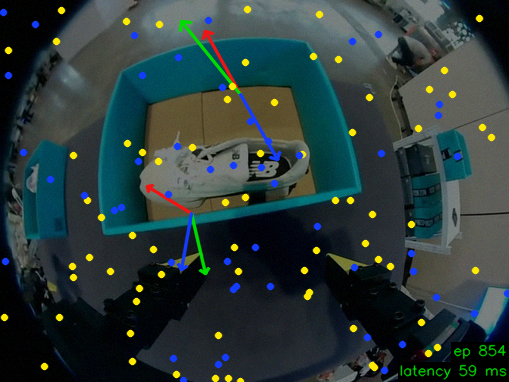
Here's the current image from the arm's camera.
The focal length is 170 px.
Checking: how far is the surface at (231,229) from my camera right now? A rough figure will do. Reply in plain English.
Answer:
The depth is 31 centimetres.
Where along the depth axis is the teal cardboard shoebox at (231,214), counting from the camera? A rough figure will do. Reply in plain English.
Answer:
Estimated at 18 centimetres.
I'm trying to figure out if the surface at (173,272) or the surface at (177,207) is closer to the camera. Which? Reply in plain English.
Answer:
The nearer one is the surface at (173,272).
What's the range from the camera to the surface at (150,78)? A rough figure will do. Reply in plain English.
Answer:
It's about 21 centimetres away.
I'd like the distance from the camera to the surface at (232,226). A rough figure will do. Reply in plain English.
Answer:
Close to 31 centimetres.
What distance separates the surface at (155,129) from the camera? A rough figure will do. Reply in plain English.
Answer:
29 centimetres.
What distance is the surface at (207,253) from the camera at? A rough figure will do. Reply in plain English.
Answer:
Approximately 30 centimetres.
